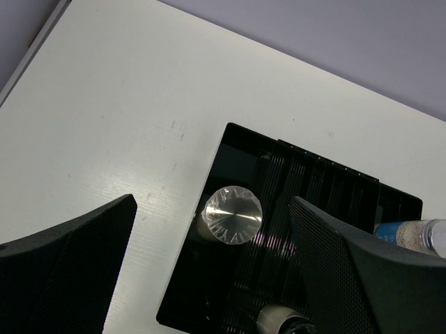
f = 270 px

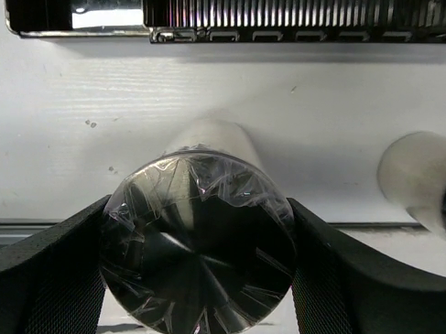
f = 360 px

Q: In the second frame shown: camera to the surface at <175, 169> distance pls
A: 11.3 cm.
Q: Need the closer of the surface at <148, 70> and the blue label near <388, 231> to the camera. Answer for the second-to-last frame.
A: The blue label near <388, 231>.
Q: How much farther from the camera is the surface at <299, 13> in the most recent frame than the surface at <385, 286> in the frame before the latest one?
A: 20.2 cm.
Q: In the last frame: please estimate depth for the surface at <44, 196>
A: 30.4 cm.
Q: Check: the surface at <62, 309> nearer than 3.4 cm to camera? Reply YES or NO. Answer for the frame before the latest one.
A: NO.
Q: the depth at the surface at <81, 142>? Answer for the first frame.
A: 46.0 cm.
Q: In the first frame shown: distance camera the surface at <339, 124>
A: 56.2 cm.
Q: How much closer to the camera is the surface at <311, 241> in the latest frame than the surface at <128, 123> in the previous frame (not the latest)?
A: 38.0 cm.
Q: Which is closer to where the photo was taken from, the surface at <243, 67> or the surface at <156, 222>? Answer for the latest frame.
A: The surface at <156, 222>.
